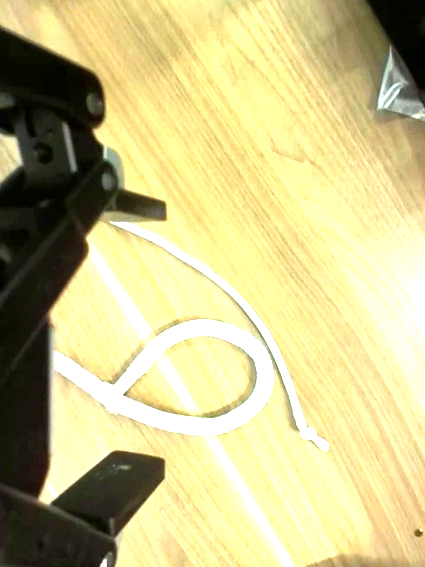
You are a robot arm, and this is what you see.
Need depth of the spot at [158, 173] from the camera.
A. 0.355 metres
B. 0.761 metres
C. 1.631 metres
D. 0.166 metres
A
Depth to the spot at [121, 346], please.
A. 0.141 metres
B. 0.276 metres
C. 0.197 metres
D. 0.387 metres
D
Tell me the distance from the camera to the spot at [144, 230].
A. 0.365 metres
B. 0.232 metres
A
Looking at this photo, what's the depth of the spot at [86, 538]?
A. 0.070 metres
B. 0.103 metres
B
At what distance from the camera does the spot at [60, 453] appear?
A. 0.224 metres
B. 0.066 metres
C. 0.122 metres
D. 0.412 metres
D
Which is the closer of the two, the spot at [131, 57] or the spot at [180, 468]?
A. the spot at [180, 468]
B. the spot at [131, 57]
B
